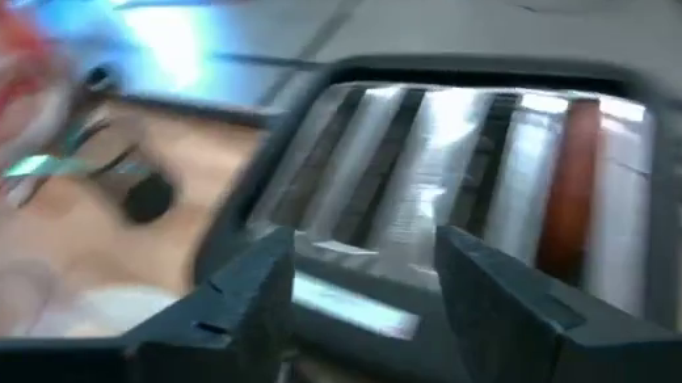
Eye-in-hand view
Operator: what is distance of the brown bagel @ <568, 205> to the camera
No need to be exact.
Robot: 21 centimeters.
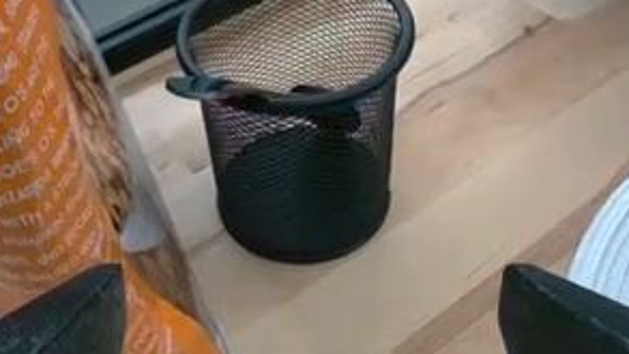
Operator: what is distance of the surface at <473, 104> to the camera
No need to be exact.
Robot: 37 centimeters.
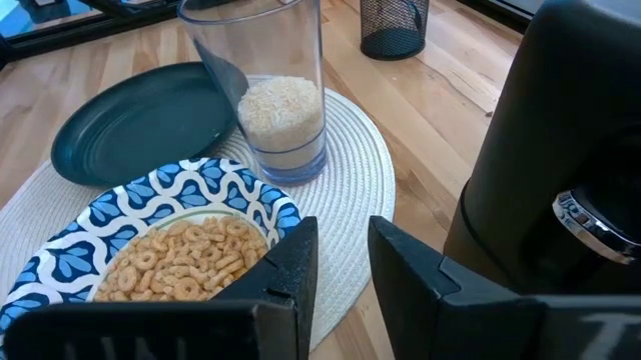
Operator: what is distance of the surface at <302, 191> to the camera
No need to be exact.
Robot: 28 centimeters.
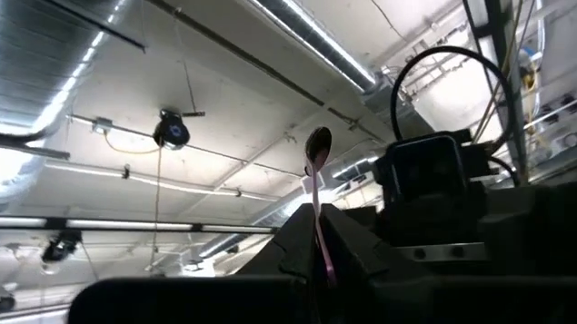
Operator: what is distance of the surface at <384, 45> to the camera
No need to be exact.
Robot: 231 centimeters.
